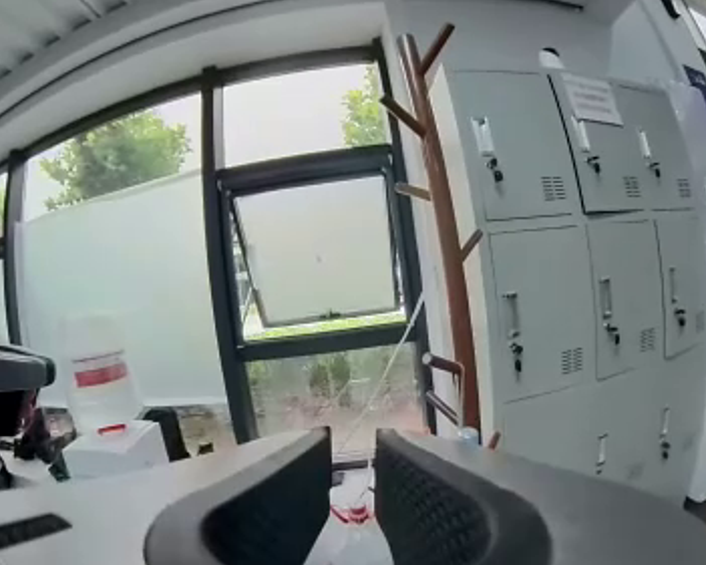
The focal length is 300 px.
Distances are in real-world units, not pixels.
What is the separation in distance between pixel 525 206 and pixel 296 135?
1189 mm

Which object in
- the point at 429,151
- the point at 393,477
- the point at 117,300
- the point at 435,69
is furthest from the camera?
the point at 117,300

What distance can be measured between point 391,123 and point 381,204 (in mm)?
397

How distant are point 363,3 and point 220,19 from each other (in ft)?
2.267

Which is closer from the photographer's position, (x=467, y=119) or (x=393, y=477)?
(x=393, y=477)

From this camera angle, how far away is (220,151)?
1402 mm

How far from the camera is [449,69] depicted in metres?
0.683

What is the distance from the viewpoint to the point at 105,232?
142.0 cm

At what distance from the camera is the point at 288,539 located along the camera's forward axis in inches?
3.07

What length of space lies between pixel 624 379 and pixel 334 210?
1.339m

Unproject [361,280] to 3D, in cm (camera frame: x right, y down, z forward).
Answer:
(4.1, -1.0, 155.1)

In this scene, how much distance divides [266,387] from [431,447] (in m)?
1.551

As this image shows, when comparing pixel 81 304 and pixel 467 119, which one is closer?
pixel 467 119

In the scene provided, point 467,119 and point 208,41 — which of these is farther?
point 208,41

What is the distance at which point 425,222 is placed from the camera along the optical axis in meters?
1.118

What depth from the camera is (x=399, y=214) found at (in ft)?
4.447

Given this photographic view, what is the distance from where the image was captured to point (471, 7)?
3.759 ft

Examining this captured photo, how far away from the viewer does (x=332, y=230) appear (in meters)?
1.501

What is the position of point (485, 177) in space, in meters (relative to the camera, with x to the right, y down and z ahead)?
(0.320, -0.252, 0.678)

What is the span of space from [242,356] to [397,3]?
186.2 cm

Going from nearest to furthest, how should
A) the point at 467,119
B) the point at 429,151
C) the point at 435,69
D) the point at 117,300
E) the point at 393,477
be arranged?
the point at 393,477
the point at 429,151
the point at 467,119
the point at 435,69
the point at 117,300

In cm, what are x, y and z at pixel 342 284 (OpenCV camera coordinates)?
(-5.1, 1.1, 155.0)

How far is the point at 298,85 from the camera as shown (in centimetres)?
146.0
